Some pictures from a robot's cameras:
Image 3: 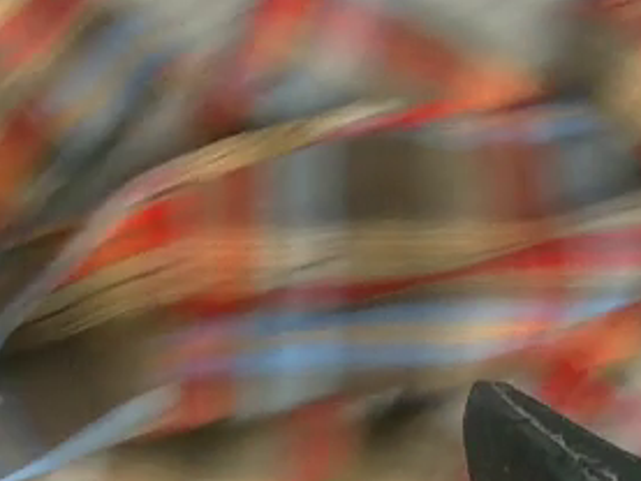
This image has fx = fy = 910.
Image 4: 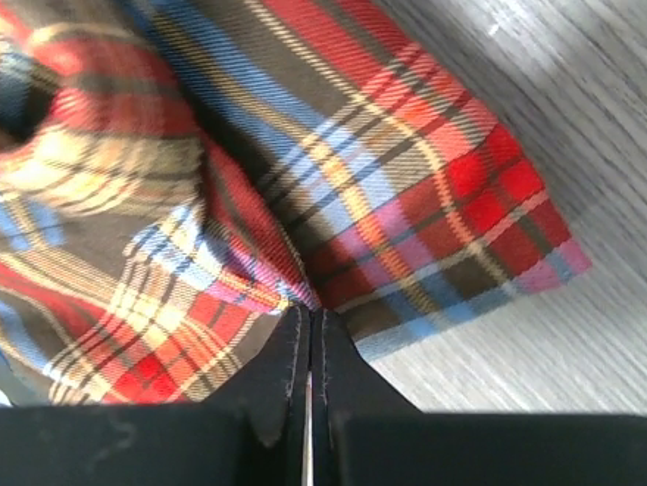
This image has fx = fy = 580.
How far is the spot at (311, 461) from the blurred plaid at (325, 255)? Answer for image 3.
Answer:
About 7.5 centimeters apart.
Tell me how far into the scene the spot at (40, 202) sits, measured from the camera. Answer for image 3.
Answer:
Around 36.3 centimeters.
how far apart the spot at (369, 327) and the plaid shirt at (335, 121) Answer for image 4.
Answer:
Roughly 5.7 centimeters in a straight line.
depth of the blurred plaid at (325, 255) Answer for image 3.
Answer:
Its depth is about 33.5 centimeters.
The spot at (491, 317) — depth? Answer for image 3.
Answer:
32.3 centimeters.
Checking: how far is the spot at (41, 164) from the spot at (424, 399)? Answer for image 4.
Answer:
Somewhere around 13.3 centimeters.
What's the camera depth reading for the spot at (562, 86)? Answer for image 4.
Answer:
Looks like 11.9 centimeters.
